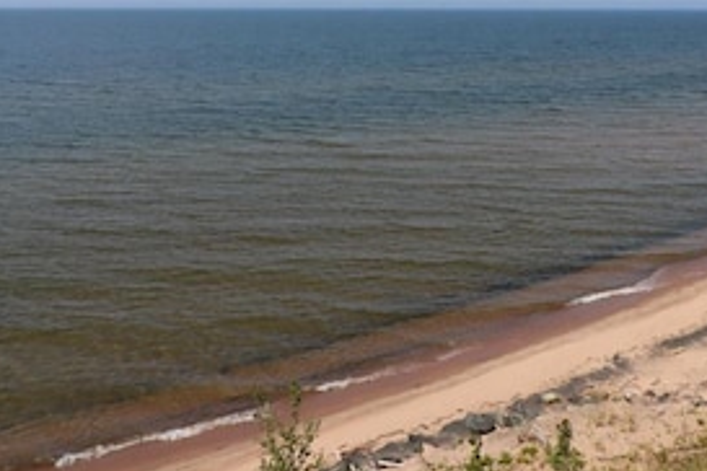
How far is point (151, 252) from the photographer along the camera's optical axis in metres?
29.2

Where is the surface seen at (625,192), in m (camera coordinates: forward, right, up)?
(35.26, 13.06, 2.09)

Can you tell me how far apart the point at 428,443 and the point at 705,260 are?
1625 cm

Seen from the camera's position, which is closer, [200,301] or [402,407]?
[402,407]

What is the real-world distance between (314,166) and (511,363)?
22.6m

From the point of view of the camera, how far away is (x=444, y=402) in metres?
18.7

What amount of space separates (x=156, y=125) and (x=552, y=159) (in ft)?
92.8

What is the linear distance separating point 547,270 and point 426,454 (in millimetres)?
13066

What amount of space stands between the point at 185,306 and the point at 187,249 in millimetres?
4985

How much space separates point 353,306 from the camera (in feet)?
80.6

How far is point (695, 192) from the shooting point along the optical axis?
116ft

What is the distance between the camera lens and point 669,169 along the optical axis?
39248 mm

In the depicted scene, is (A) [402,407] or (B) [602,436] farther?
(A) [402,407]

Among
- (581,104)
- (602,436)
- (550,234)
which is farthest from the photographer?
(581,104)

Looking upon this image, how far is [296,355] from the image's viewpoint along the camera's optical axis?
21938 mm

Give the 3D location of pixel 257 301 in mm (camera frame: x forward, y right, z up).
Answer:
(24870, -2972, -1971)

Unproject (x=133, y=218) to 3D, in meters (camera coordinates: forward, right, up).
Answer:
(33.01, -9.27, 0.88)

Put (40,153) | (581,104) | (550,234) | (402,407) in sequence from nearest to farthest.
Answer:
1. (402,407)
2. (550,234)
3. (40,153)
4. (581,104)

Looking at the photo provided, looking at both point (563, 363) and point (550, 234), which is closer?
point (563, 363)

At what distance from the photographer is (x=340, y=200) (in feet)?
114

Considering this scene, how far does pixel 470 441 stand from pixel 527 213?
60.1 ft

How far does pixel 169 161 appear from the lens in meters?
42.9

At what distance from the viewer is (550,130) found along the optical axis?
166 feet
